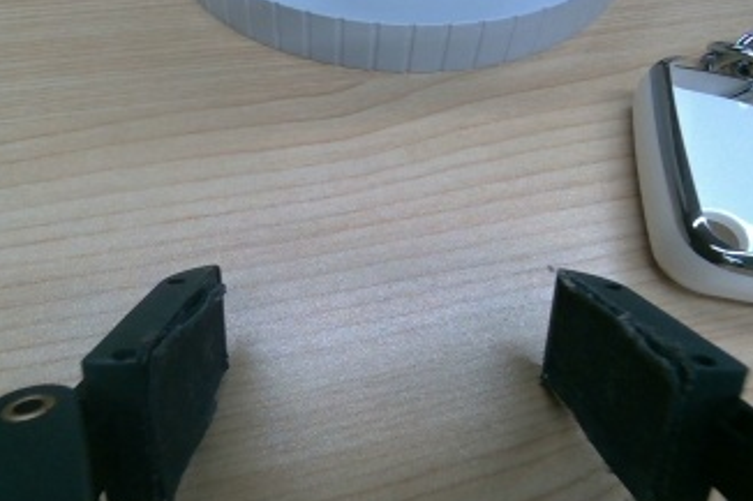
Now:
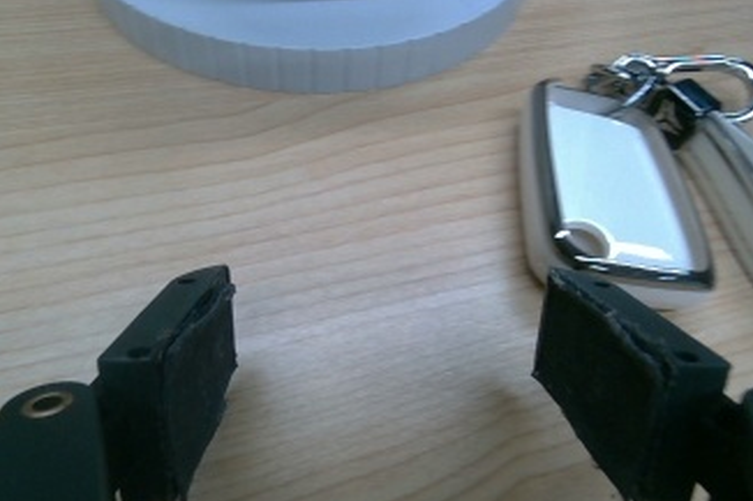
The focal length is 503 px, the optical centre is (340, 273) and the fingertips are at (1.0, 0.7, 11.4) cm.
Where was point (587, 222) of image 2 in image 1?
[720, 212]
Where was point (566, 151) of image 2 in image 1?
[694, 136]
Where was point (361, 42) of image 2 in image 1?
[465, 18]
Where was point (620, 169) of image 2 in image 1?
out of view
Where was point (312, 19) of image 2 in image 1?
out of view
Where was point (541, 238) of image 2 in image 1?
[672, 228]
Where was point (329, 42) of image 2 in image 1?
[432, 17]
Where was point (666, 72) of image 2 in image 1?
out of view
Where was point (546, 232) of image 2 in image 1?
[678, 221]
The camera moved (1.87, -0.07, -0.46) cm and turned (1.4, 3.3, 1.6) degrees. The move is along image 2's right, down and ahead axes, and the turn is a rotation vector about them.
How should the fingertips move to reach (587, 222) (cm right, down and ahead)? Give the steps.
In image 1: (720, 212)
Lens distortion: small
Without the rotation = (720, 212) rotated by (-1.4, -3.3, -1.6) degrees = (674, 217)
Disparity in x = 674 - 587 = 87 px
Pixels from centre = 674 - 340 = 334 px
Depth = (focal length × move right - pixels from centre × move ahead) / disparity = (503 × 1.87 - 334 × (-0.46)) / 87 = (940.61 - (-153.64)) / 87 = 1094.25 / 87 = 12.6 cm
Right of the camera = (x - centre x) × depth / focal length = (587 - 340) × 12.6 / 503 = 6.2 cm
Down from the camera = (y - centre y) × depth / focal length = (222 - 273) × 12.6 / 503 = -1.3 cm
From the fingertips = (right, down, depth) - fingertips = (6.2, -1.3, 12.6) - (1.0, 0.7, 11.4) = (5.2, -2.0, 1.2) cm
Between the fingers? no
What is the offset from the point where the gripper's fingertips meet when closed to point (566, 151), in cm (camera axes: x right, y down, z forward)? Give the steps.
In image 1: (694, 136)
Lens distortion: small
Without the rotation = (694, 136) rotated by (-1.4, -3.3, -1.6) degrees = (647, 145)
Disparity in x = 647 - 566 = 81 px
Pixels from centre = 647 - 340 = 307 px
Depth = (focal length × move right - pixels from centre × move ahead) / disparity = (503 × 1.87 - 307 × (-0.46)) / 81 = (940.61 - (-141.22)) / 81 = 1081.83 / 81 = 13.4 cm
Right of the camera = (x - centre x) × depth / focal length = (566 - 340) × 13.4 / 503 = 6.0 cm
Down from the camera = (y - centre y) × depth / focal length = (151 - 273) × 13.4 / 503 = -3.3 cm
From the fingertips = (right, down, depth) - fingertips = (6.0, -3.3, 13.4) - (1.0, 0.7, 11.4) = (5.0, -4.0, 2.0) cm
Between the fingers? no
